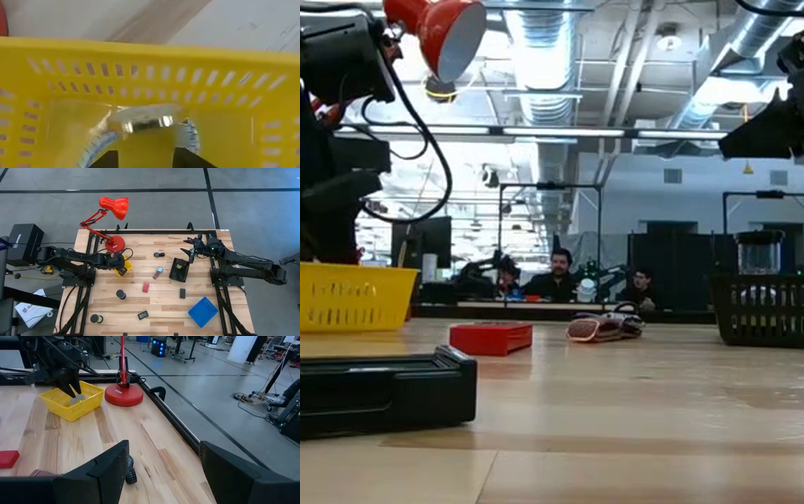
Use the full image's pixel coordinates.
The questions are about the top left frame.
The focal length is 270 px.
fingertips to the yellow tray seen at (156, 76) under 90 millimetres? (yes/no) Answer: Yes
